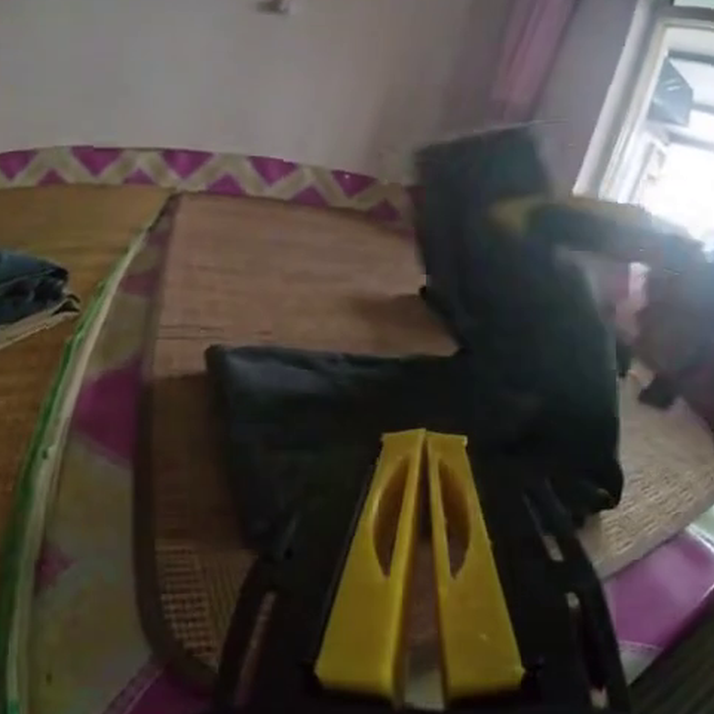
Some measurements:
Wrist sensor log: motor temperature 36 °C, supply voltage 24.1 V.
[request] quick check: the point at (330,419) or the point at (385,61) closer to cam?
[reply] Going with the point at (330,419).
[request] What distance is the mat at pixel (293,270) from the camera at?
[reply] Approximately 36.8 in.
[request] Estimate the distance from the camera to the point at (189,689).
[reply] It's roughly 7.8 in from the lens.
[request] Depth estimate for the point at (85,358), please.
[reply] 18.8 in.
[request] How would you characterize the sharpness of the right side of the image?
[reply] The right side is noticeably blurred.
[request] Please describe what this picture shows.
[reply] A gripper with yellow fingers is in front of a dark garment spread on a woven mat, while another blurred arm-like object with a yellow tip reaches toward the fabric from the right near a bright window.
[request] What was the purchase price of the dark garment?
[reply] The photo cannot show that.
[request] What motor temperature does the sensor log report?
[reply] 36 °C
